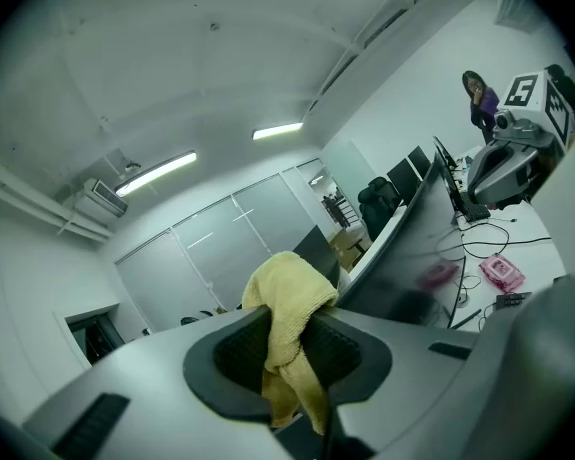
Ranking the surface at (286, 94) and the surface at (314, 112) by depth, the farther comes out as the surface at (314, 112).
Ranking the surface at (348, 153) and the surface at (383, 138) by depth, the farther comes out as the surface at (348, 153).
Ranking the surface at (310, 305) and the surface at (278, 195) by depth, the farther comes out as the surface at (278, 195).
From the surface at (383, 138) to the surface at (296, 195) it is two hundred thirty-three centimetres.
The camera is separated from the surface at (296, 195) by three hundred twenty-six centimetres.
